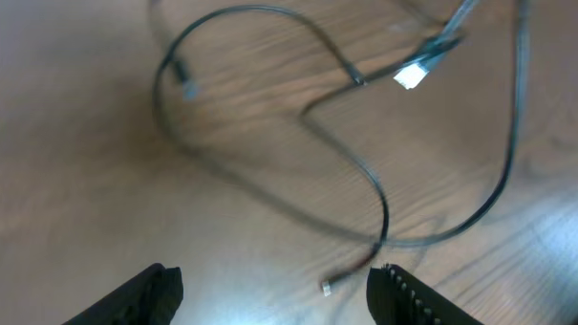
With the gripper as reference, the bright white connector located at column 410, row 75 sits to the right.
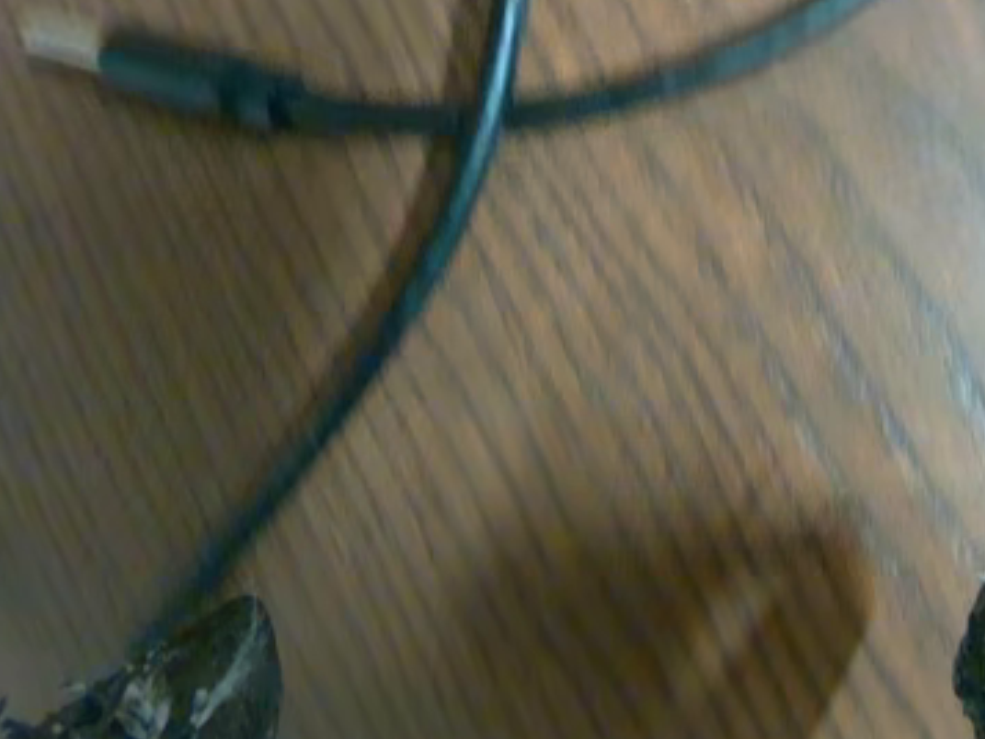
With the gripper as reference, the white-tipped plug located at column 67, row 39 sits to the left.
